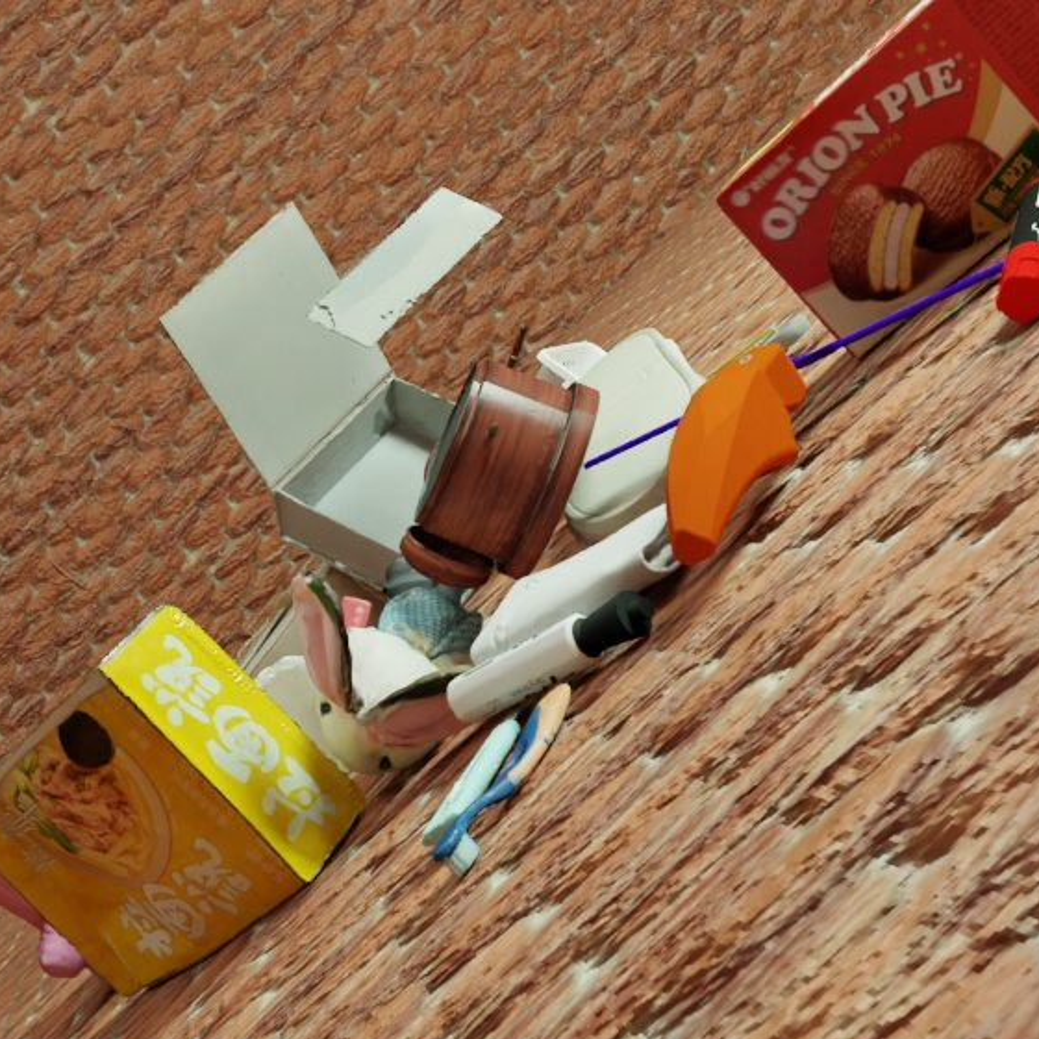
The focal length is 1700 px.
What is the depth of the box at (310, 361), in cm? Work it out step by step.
Edges: (295, 207), (295, 546)
True size across the view ≈ 26.3 cm
Size in pixels = 546 - 207 = 339 px
Depth = focal length * true size / size in pixels = 1700 * 26.3 / 339 = 131.9 cm
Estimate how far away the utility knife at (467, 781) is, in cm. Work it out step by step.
Edges: (515, 716), (426, 846)
True size across the view ≈ 7.2 cm
Size in pixels = sqrt((515 - 426)^2 + (846 - 716)^2) = 158 px
Depth = focal length * true size / size in pixels = 1700 * 7.2 / 158 = 77.5 cm
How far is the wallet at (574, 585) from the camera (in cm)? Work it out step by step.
Edges: (472, 645), (668, 538)
True size across the view ≈ 11.1 cm
Size in pixels = sqrt((668 - 472)^2 + (645 - 538)^2) = 223 px
Depth = focal length * true size / size in pixels = 1700 * 11.1 / 223 = 84.6 cm
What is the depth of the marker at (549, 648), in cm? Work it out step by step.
Edges: (450, 708), (653, 605)
True size across the view ≈ 10.7 cm
Size in pixels = sqrt((653 - 450)^2 + (708 - 605)^2) = 228 px
Depth = focal length * true size / size in pixels = 1700 * 10.7 / 228 = 79.8 cm
